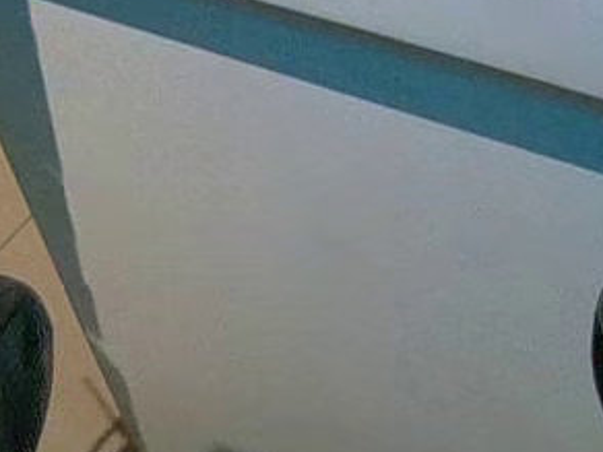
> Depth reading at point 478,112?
The depth of point 478,112 is 239 mm.
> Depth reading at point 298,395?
The depth of point 298,395 is 444 mm.
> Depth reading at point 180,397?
The depth of point 180,397 is 550 mm.
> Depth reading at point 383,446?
The depth of point 383,446 is 435 mm.
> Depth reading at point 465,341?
The depth of point 465,341 is 325 mm.
